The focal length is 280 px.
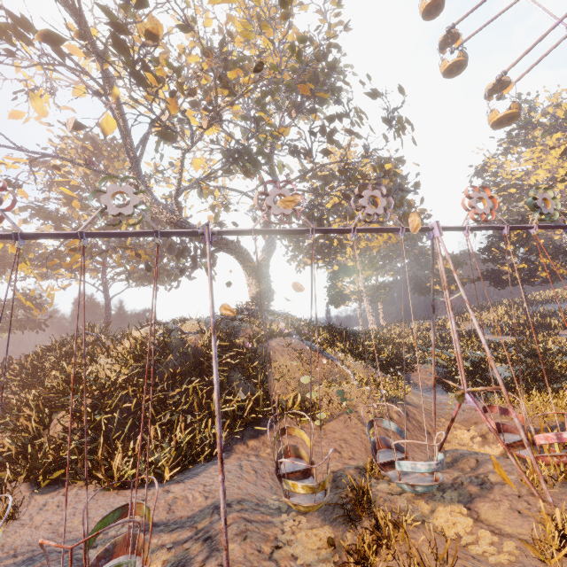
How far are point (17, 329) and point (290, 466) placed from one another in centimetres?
4394

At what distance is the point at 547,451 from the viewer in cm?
657

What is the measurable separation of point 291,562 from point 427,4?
31.9 meters

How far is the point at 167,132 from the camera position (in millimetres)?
14422

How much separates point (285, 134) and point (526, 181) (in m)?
53.0

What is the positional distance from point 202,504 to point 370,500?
389 cm

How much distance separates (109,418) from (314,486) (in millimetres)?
8322

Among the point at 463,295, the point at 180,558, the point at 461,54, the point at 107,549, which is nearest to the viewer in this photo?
the point at 107,549

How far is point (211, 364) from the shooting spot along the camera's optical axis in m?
11.8

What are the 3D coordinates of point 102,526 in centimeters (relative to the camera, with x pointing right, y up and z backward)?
(-325, -436, -508)

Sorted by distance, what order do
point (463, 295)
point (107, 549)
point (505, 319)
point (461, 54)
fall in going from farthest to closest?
point (505, 319), point (461, 54), point (463, 295), point (107, 549)

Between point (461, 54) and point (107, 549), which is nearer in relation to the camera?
point (107, 549)

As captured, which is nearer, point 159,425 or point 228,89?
point 159,425

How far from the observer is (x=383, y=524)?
17.4 feet

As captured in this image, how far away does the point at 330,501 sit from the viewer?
6.71m

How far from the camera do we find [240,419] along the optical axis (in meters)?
10.6

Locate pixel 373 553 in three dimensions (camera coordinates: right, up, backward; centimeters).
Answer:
(164, -493, -518)

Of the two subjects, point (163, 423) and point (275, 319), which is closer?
point (163, 423)

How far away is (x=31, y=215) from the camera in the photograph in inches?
1151

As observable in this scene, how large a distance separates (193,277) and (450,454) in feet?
85.9

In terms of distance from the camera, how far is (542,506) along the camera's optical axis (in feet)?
16.4

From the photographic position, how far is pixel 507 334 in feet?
91.3

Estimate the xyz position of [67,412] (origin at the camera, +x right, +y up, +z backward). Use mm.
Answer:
(-7318, -4373, -9617)
